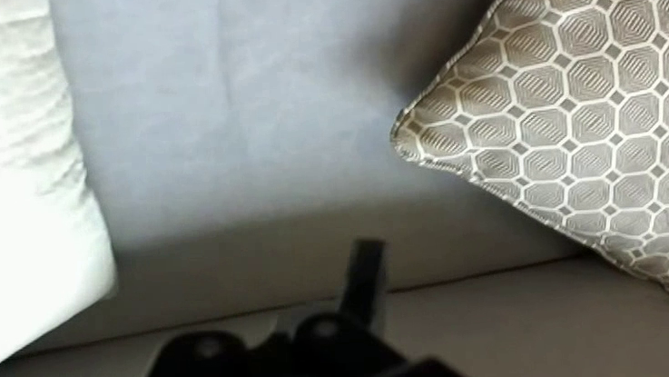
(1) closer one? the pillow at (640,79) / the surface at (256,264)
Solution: the pillow at (640,79)
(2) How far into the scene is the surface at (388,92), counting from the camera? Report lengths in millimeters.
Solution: 715 mm
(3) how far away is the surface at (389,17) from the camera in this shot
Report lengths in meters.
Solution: 0.688 m
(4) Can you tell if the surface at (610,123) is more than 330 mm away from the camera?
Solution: yes
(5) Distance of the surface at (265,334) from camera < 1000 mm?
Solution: yes
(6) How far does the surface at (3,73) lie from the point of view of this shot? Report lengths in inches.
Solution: 21.8 in
